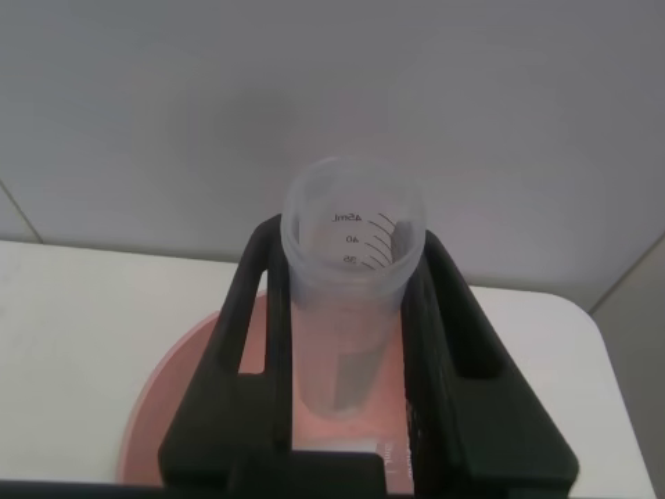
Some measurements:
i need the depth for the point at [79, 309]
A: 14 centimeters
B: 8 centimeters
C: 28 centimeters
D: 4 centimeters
C: 28 centimeters
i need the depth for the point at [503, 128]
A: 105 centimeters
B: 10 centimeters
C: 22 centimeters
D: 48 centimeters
C: 22 centimeters
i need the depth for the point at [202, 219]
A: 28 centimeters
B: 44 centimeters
A: 28 centimeters
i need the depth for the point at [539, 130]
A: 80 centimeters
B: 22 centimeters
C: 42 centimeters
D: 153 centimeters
B: 22 centimeters
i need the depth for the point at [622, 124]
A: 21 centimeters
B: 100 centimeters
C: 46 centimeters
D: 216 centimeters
A: 21 centimeters
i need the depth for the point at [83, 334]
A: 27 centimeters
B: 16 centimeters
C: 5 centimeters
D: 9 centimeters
A: 27 centimeters
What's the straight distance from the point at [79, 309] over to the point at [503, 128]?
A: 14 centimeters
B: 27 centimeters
B: 27 centimeters
